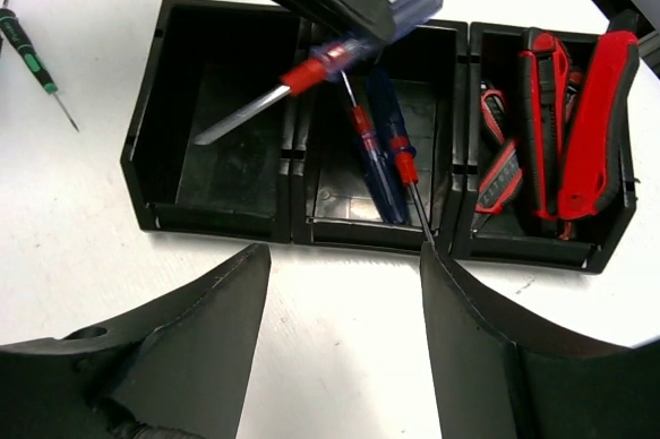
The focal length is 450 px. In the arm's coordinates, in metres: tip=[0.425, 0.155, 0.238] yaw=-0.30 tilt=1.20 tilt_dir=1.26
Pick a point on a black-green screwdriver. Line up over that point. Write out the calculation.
Black-green screwdriver: pixel (26, 44)
Spot straight below the gripper: (347, 310)
Gap right in the image ~ -0.304 m
Gap up in the image ~ 0.239 m
Image right, in the arm's axes = (cos(yaw), sin(yaw)) = (cos(-0.30), sin(-0.30)) = (0.955, -0.296)
Image up, in the arm's axes = (-sin(yaw), cos(yaw)) = (0.296, 0.955)
Move = gap right * image right + gap up * image up = -0.304 * (0.955, -0.296) + 0.239 * (0.296, 0.955) = (-0.220, 0.318) m
Target = tip + move = (0.425, 0.155) + (-0.220, 0.318) = (0.205, 0.473) m
Length of the move = sqrt((-0.220)**2 + 0.318**2) = 0.387 m
Lined up before moving (within 0.02 m)? 0.387 >= 0.02, so no
